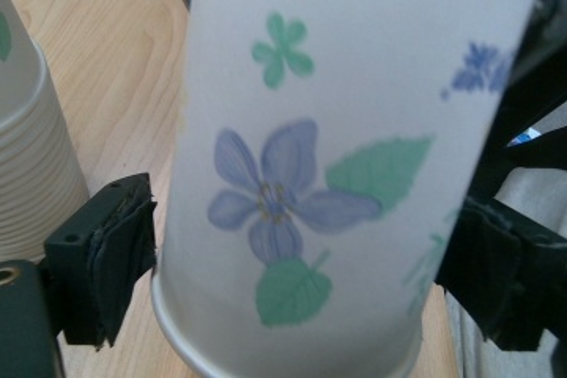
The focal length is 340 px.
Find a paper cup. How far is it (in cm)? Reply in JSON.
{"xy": [345, 88], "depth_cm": 4.9}
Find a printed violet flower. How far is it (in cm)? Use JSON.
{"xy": [273, 196], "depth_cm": 5.6}
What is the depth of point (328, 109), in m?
0.05
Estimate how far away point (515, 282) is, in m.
0.07
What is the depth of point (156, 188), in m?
0.22
